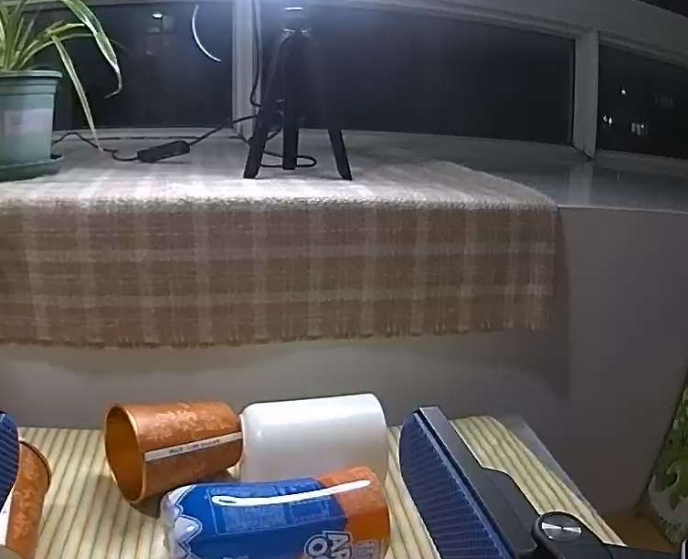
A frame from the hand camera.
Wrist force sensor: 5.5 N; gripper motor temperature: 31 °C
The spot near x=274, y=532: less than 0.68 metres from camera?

Yes.

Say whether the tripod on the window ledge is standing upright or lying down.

The tripod is standing upright.

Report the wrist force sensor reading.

The wrist force sensor reads 5.5 N.

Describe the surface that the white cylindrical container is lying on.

A yellowish striped cloth

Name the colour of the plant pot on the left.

The plant pot is green.

